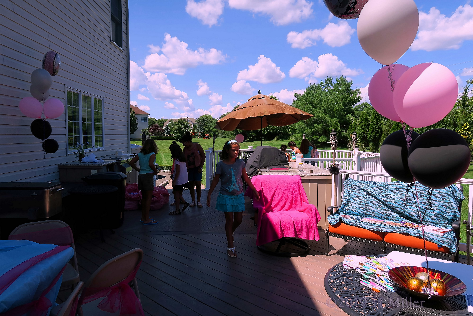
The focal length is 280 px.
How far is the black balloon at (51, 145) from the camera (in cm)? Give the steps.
Edge pixels: (42, 146), (58, 146)
Real span ≈ 27.1 cm
Span in pixels = 58 - 42 = 16 px
Depth = focal length * real span / span in pixels = 280 * 27.1 / 16 = 474.2 cm
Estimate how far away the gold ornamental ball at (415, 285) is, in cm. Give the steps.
Edge pixels: (407, 281), (423, 286)
Real span ≈ 13.8 cm
Span in pixels = sqrt((423 - 407)^2 + (286 - 281)^2) = 17 px
Depth = focal length * real span / span in pixels = 280 * 13.8 / 17 = 227.3 cm
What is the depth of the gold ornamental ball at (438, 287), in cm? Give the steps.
Edge pixels: (430, 279), (445, 294)
Real span ≈ 16.7 cm
Span in pixels = sqrt((445 - 430)^2 + (294 - 279)^2) = 21 px
Depth = focal length * real span / span in pixels = 280 * 16.7 / 21 = 222.7 cm
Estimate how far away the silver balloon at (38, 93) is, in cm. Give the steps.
Edge pixels: (29, 89), (49, 96)
Real span ≈ 30.4 cm
Span in pixels = sqrt((49 - 29)^2 + (96 - 89)^2) = 21 px
Depth = focal length * real span / span in pixels = 280 * 30.4 / 21 = 405.3 cm
